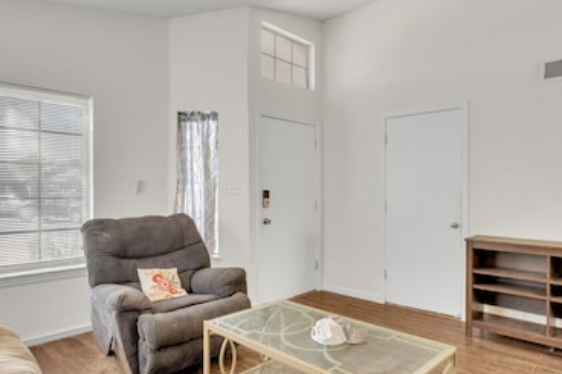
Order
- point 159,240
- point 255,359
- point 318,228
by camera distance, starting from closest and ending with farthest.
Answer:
point 255,359 → point 159,240 → point 318,228

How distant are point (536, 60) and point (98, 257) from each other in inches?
147

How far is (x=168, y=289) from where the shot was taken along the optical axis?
293cm

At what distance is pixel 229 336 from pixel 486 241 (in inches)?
85.3

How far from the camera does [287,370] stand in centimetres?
237

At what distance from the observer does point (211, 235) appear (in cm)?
396

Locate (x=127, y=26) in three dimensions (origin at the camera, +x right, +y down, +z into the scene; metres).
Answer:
(-1.42, -1.49, 3.73)

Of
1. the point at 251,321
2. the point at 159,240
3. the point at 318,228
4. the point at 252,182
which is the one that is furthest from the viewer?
the point at 318,228

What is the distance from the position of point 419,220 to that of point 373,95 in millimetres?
1395

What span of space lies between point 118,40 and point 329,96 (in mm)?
2231

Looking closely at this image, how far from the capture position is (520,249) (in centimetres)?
285

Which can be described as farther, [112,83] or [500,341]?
[112,83]

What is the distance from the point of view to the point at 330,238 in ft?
14.7

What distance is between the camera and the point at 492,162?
3296 millimetres

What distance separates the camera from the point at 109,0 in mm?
3407

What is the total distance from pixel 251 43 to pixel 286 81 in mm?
649

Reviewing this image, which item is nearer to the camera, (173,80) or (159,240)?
(159,240)

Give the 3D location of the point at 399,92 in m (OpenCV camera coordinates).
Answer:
(1.20, -0.95, 3.90)

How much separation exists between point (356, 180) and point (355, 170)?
0.12 m

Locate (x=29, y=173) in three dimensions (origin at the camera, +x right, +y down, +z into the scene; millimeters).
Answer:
(-2025, -108, 3253)

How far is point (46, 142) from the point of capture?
3.34 m

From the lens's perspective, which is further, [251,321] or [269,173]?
[269,173]

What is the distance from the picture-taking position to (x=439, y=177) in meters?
3.61
